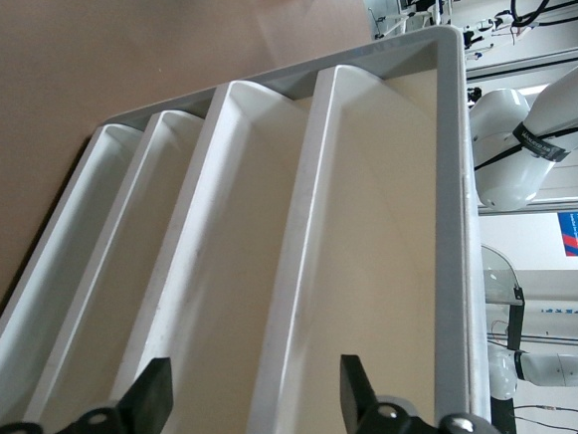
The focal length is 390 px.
front-most of the surface at (289,237), the surface at (514,376) ... surface at (289,237)
the surface at (147,350) z-depth (cm) ... 17.5
the surface at (461,191) depth (cm) ... 15.6
further back: the surface at (363,141) or the surface at (476,381) ... surface at (363,141)
the surface at (560,60) range from camera (cm) ... 118.5
the surface at (514,376) to the surface at (476,381) straight line (cm) ... 149.7
